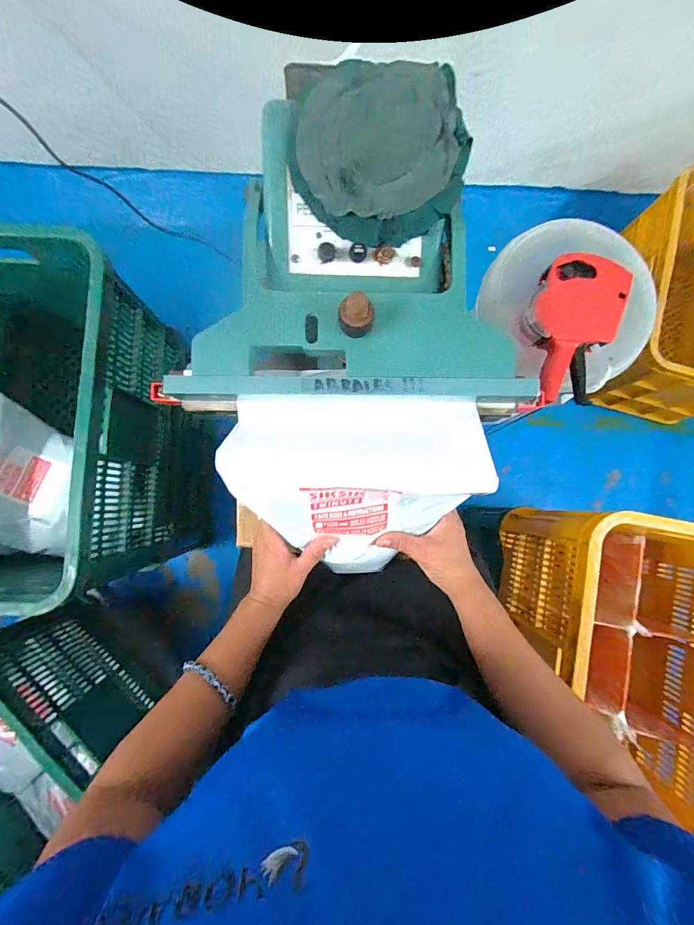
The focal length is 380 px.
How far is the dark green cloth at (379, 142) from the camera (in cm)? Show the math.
Endpoints: (379, 62), (379, 247)
True size ~ 17.1 cm
Apparent size = 247 - 62 = 185 px
Distance from the camera = focal length * true size / apparent size = 380 * 17.1 / 185 = 35.1 cm
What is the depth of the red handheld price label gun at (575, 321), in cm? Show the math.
Endpoints: (595, 254), (541, 407)
True size ~ 23.4 cm
Apparent size = sqrt((595 - 541)**2 + (407 - 254)**2) = 162 px
Distance from the camera = focal length * true size / apparent size = 380 * 23.4 / 162 = 54.9 cm
